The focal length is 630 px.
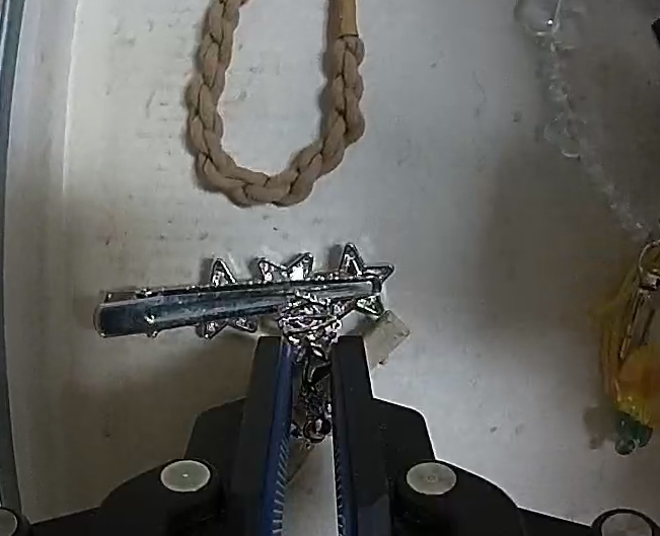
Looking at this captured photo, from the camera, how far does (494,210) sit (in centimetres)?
14.2

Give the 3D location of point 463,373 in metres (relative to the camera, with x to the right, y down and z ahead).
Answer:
(0.031, 0.025, 0.142)

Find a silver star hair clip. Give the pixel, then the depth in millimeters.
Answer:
(236,299), 134 millimeters

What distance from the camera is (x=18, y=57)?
0.107 metres

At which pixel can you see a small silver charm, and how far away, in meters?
(312, 329), 0.136 meters

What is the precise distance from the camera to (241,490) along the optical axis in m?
0.080

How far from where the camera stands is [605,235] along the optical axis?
145 millimetres

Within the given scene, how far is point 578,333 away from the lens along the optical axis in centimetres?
14.4

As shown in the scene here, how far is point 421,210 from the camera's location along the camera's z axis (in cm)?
14.0

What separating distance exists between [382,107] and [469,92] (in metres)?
0.022

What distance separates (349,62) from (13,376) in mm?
98

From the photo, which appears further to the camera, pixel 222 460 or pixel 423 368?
pixel 423 368

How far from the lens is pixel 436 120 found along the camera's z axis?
140 millimetres

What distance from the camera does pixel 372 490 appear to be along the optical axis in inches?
3.10

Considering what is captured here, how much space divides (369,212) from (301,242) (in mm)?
17

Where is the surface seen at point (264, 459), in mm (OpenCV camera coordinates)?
(-9, 27, 85)

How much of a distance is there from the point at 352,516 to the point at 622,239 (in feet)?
0.347

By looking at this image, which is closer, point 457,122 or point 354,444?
point 354,444

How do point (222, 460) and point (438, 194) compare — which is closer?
point (222, 460)
